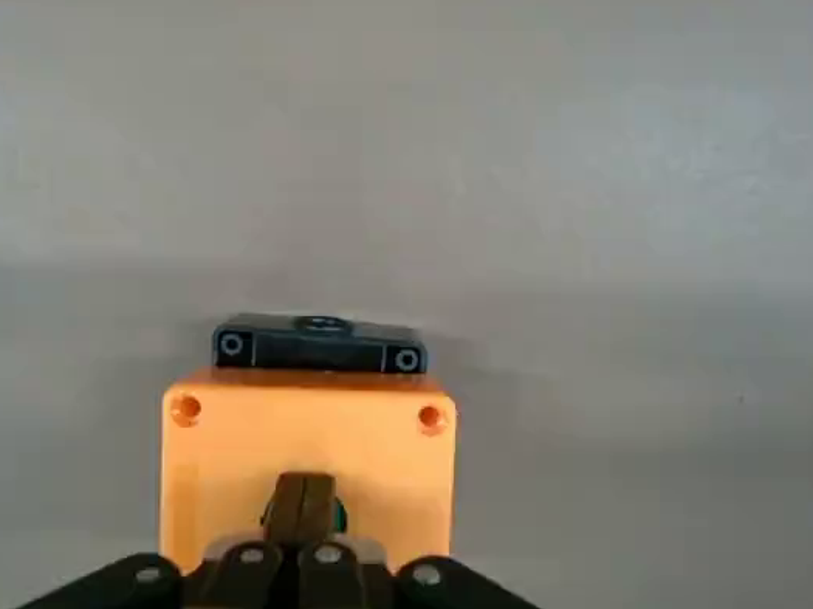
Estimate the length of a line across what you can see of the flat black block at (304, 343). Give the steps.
Actual size: about 6.8 cm
Edge pixels: (212, 340), (424, 348)
Apparent size = sqrt((424 - 212)^2 + (348 - 340)^2) = 212 px
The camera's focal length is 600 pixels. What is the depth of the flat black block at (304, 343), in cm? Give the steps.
Distance from the camera = focal length * actual size / apparent size = 600 * 6.8 / 212 = 19.2 cm
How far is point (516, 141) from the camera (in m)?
0.214
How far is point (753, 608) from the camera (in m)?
0.236
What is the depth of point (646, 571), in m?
0.234
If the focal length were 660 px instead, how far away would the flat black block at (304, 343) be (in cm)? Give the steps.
Distance from the camera = focal length * actual size / apparent size = 660 * 6.8 / 212 = 21.2 cm
